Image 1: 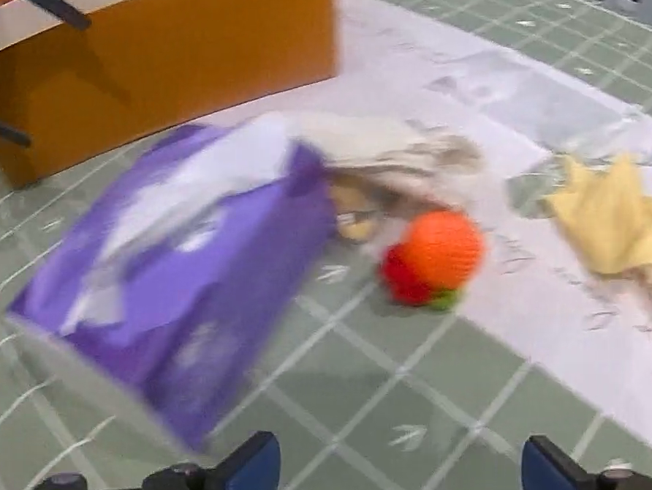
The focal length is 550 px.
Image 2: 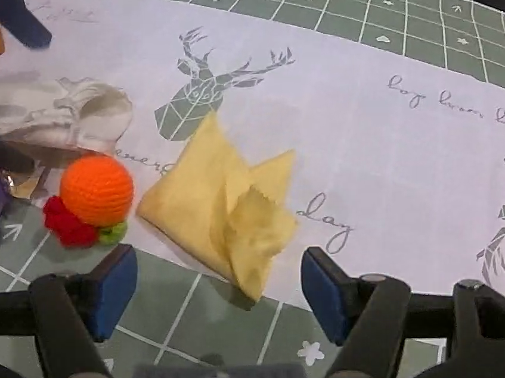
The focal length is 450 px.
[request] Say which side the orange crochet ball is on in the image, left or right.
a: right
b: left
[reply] b
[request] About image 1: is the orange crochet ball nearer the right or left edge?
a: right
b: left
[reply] a
